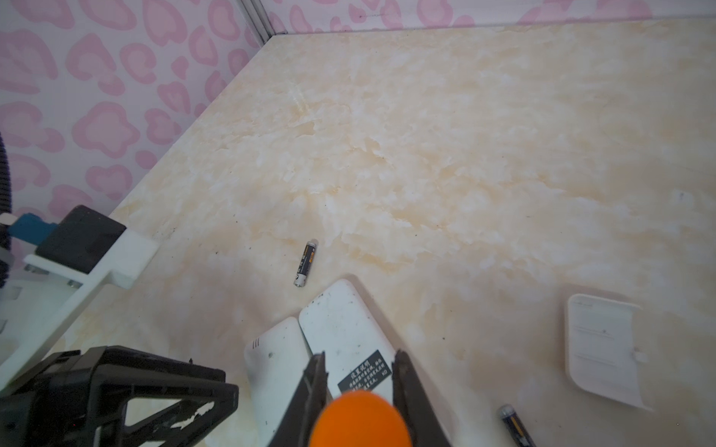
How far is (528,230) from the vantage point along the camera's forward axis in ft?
0.693

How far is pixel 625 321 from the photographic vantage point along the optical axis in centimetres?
16.6

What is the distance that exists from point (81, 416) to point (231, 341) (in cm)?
12.4

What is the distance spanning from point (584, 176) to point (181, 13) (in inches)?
26.77

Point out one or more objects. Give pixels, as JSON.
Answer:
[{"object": "screwdriver", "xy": [361, 421]}]

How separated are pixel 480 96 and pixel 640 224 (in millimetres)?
187

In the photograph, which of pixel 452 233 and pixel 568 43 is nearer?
pixel 452 233

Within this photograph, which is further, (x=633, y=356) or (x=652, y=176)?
(x=652, y=176)

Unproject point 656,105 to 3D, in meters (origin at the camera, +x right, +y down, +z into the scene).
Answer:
(0.267, -0.099, 0.230)

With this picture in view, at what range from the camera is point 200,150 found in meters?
0.424

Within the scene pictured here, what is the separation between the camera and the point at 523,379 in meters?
0.166

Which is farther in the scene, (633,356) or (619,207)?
(619,207)

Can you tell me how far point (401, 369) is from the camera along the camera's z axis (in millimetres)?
80

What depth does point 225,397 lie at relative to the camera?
0.167 metres

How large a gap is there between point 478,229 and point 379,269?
0.304 feet

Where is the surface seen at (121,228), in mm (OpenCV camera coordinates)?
(-144, 3, 153)

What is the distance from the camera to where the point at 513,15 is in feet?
1.175

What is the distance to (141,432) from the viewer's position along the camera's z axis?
6.55 inches
